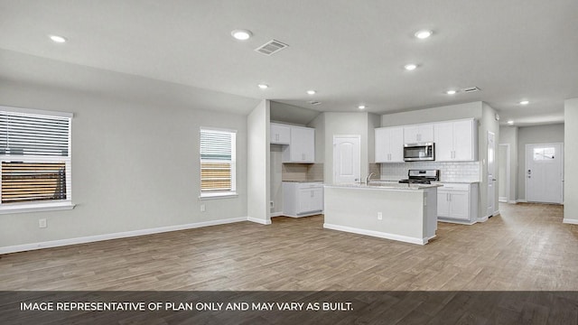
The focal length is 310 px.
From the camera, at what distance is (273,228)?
6.09 meters

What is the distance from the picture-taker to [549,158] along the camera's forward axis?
10211 mm

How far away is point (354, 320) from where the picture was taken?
8.14 ft

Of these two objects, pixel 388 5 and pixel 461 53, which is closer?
pixel 388 5

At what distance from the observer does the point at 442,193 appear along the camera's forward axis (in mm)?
6898

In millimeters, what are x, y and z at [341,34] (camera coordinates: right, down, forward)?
(568, -1373, 3371)

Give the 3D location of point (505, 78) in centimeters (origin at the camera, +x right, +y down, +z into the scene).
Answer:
(343, -133, 498)

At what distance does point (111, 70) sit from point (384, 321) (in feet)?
15.4

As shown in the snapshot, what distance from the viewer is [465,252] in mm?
4402

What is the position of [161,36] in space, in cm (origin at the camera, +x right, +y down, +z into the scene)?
(-138, -136, 339)

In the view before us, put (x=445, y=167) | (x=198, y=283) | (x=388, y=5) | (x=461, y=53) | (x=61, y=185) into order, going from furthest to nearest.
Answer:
(x=445, y=167) > (x=61, y=185) > (x=461, y=53) > (x=198, y=283) > (x=388, y=5)

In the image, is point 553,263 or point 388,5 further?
point 553,263

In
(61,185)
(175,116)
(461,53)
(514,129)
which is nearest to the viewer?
(461,53)

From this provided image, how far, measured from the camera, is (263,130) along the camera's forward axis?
21.7 ft

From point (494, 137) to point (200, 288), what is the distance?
24.9ft

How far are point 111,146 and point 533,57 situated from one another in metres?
6.31

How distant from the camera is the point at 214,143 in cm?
669

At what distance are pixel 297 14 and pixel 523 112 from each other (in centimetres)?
773

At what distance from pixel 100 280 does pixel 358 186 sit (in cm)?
399

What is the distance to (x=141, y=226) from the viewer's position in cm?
560

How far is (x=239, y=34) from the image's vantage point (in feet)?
11.0

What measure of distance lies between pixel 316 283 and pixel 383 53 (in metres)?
2.85

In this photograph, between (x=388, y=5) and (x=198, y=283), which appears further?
(x=198, y=283)
